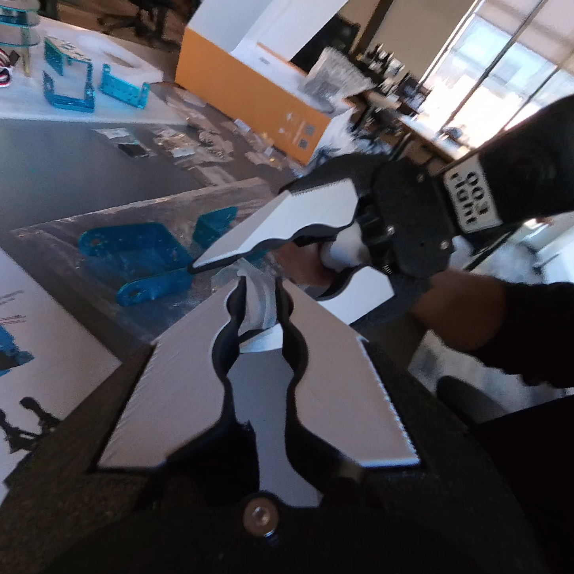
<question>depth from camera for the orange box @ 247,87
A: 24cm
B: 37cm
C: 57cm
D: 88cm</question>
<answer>C: 57cm</answer>
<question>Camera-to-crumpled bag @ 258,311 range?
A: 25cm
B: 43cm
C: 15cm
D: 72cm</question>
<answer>C: 15cm</answer>
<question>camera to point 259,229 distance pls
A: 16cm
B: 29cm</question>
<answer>A: 16cm</answer>
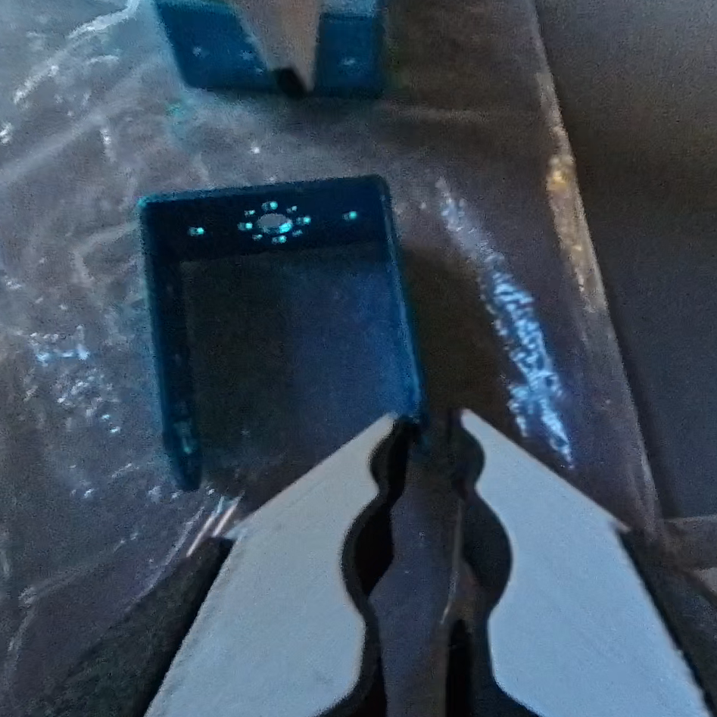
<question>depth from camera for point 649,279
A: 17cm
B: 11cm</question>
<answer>A: 17cm</answer>
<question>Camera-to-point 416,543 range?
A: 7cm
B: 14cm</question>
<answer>B: 14cm</answer>
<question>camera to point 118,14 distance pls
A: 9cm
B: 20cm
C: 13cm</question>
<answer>B: 20cm</answer>
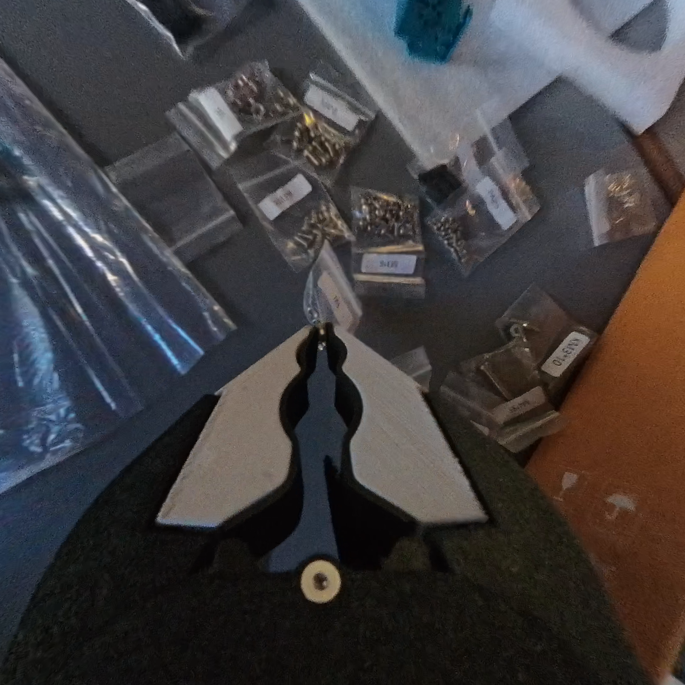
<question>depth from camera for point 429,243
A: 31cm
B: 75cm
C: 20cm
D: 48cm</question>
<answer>C: 20cm</answer>
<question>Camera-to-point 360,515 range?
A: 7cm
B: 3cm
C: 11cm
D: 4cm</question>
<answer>A: 7cm</answer>
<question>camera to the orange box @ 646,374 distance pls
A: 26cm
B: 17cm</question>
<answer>B: 17cm</answer>
